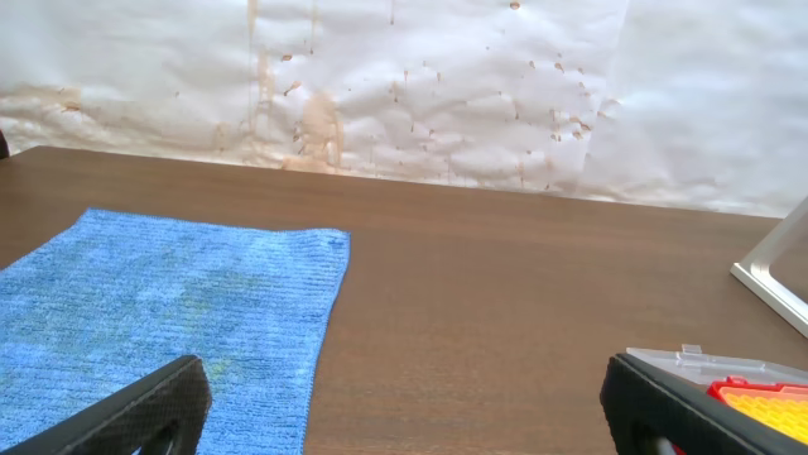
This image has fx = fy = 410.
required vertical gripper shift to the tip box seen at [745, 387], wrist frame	down 142 millimeters
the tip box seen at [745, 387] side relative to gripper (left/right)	right
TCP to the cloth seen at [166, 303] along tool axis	195 millimeters
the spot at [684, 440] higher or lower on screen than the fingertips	lower
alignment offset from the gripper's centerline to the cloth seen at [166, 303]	left 206 millimeters, down 136 millimeters
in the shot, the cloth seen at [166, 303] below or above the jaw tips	above
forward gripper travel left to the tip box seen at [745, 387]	141 millimeters
